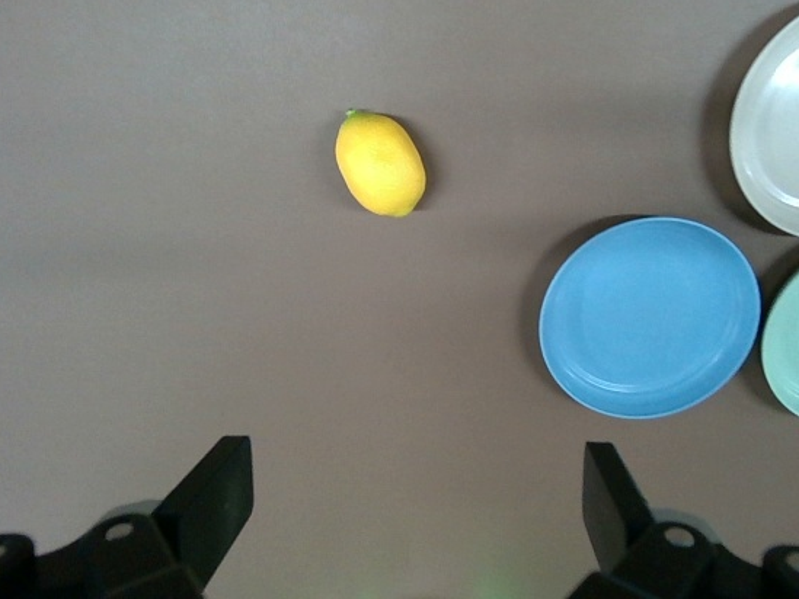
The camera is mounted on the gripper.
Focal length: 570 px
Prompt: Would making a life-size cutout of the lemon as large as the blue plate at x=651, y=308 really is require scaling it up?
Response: yes

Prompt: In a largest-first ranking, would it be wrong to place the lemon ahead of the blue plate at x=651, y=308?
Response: yes

